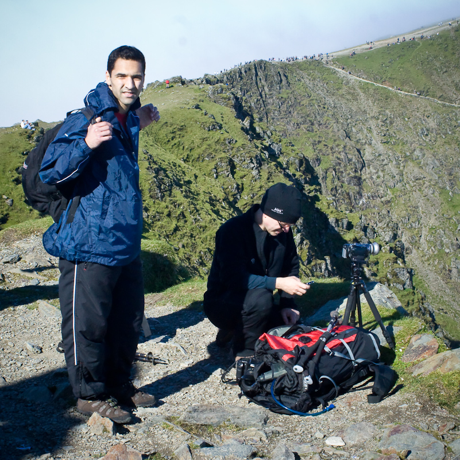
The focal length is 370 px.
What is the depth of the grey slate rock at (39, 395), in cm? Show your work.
Endpoints: (22, 394), (52, 394)
Real span ≈ 33.3 cm
Span in the image = 52 − 22 = 30 px
Depth = focal length × real span ÷ span in the image = 370 × 33.3 ÷ 30 = 410.7 cm
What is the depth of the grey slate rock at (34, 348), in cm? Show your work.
Endpoints: (25, 344), (41, 352)
Real span ≈ 27.0 cm
Span in the image = √((41 − 25)² + (352 − 344)²) = 18 px
Depth = focal length × real span ÷ span in the image = 370 × 27.0 ÷ 18 = 555.0 cm
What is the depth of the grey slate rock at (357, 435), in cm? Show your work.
Endpoints: (343, 438), (375, 428)
Real span ≈ 30.0 cm
Span in the image = √((375 − 343)² + (438 − 428)²) = 34 px
Depth = focal length × real span ÷ span in the image = 370 × 30.0 ÷ 34 = 326.5 cm
